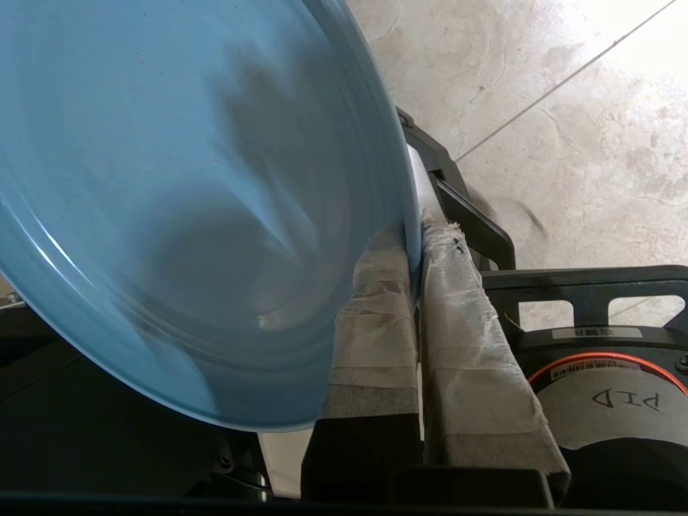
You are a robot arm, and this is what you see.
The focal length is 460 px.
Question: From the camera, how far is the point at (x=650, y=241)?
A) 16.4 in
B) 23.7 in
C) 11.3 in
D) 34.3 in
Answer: B

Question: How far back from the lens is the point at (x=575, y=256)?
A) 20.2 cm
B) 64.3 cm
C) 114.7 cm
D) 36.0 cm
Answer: B

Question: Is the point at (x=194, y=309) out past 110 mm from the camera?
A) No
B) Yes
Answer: B

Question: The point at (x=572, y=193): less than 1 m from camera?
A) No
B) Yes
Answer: B

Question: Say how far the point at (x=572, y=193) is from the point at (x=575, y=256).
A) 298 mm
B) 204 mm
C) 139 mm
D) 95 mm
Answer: D

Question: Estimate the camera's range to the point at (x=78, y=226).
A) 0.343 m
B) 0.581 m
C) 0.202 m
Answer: C

